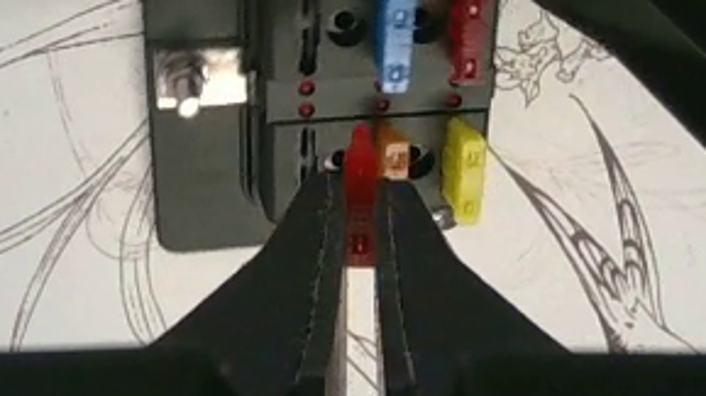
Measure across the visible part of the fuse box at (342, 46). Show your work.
Physical size ≈ 6.9 cm
Endpoints: (147, 57), (491, 39)
Size in pixels = √((491 − 147)² + (57 − 39)²) = 344 px
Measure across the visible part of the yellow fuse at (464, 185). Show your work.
Physical size ≈ 2.2 cm
Endpoints: (464, 121), (464, 223)
Size in pixels = 223 − 121 = 102 px
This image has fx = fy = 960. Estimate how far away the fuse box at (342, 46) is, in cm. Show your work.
Distance from the camera = focal length × physical size / size in pixels = 960 × 6.9 / 344 = 19.3 cm
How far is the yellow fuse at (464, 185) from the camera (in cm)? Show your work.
Distance from the camera = focal length × physical size / size in pixels = 960 × 2.2 / 102 = 20.7 cm
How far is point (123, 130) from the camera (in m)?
0.202
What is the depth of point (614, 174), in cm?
23.5
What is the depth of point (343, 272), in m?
0.103
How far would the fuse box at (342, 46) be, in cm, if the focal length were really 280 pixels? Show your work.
Distance from the camera = focal length × physical size / size in pixels = 280 × 6.9 / 344 = 5.6 cm
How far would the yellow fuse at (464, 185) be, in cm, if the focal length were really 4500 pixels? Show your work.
Distance from the camera = focal length × physical size / size in pixels = 4500 × 2.2 / 102 = 97.1 cm
